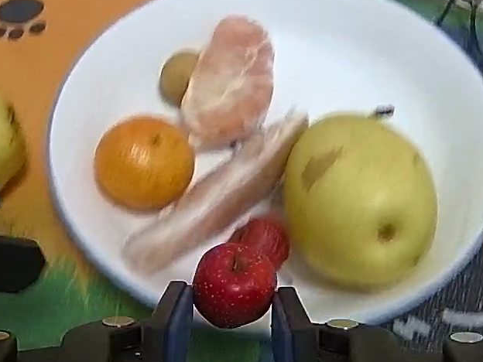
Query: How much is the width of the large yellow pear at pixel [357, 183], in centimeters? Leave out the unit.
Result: 5.6
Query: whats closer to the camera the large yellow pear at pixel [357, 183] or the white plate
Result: large yellow pear
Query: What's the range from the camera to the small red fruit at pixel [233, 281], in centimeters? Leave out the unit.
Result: 14.2
